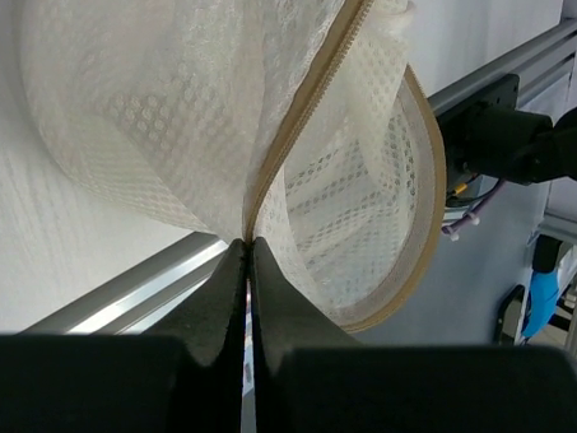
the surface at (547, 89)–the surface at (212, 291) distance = 64.7cm
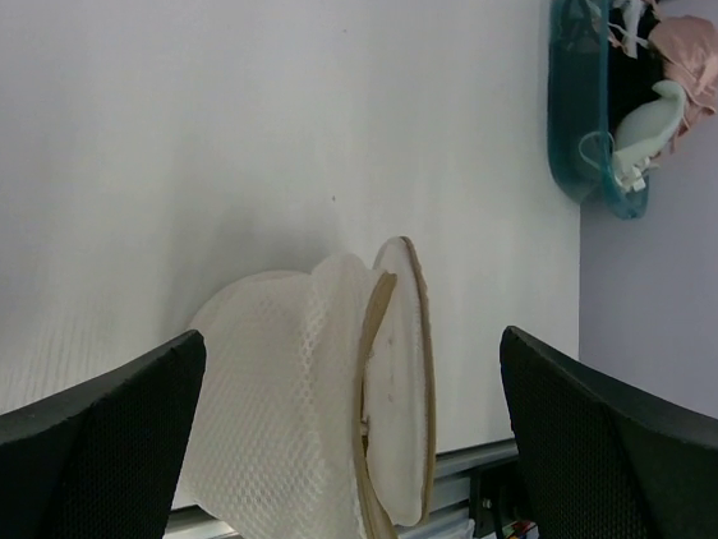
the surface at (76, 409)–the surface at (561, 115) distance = 73.8cm
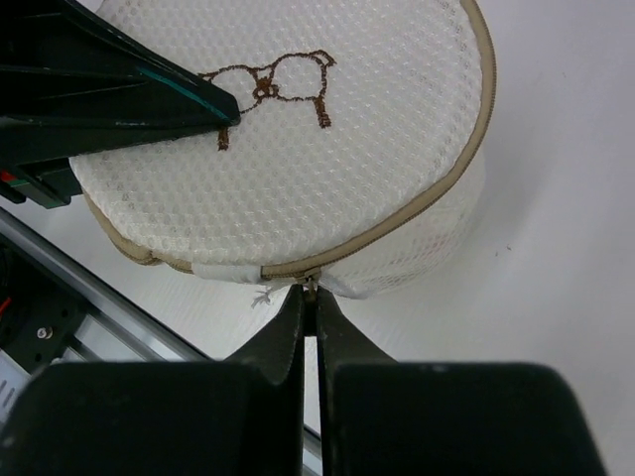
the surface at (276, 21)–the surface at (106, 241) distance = 25.2cm
